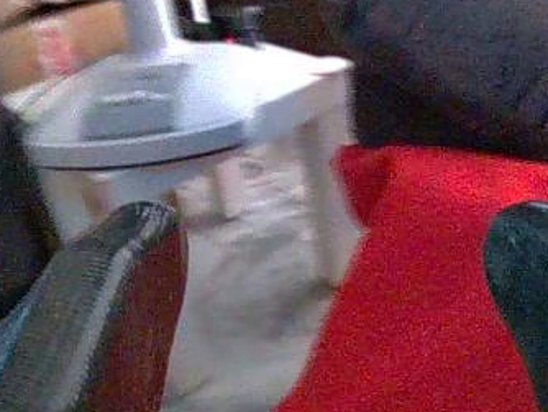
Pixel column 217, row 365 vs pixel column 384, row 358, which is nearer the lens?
pixel column 384, row 358
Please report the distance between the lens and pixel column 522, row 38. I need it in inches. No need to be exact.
14
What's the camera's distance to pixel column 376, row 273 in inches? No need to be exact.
16
